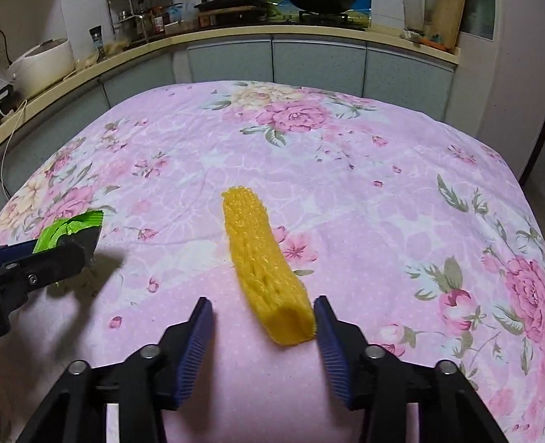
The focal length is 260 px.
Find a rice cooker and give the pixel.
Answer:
(45, 66)

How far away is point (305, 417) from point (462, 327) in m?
0.100

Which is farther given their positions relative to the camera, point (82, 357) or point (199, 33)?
point (199, 33)

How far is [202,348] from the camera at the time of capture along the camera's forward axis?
9.8 cm

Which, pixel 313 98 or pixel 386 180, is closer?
pixel 386 180

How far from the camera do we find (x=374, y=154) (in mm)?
222

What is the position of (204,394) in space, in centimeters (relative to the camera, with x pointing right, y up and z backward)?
(-3.1, -7.9, -9.5)

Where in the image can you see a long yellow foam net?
(261, 267)

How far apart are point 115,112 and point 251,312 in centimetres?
39.0

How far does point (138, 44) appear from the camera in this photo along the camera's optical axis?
0.885m

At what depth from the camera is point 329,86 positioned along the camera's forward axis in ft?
2.973

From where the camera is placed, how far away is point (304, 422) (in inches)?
3.36

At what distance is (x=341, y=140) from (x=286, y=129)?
5.7 centimetres

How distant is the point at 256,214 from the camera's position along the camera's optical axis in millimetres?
136

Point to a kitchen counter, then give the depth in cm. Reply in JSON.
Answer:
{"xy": [223, 31], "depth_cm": 79.8}

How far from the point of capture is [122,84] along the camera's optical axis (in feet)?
2.170

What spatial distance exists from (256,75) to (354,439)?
43.32 inches

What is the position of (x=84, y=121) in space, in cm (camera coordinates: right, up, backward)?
(-53.2, 30.0, -54.6)

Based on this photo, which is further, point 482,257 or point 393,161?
point 393,161

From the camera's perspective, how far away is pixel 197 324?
95mm
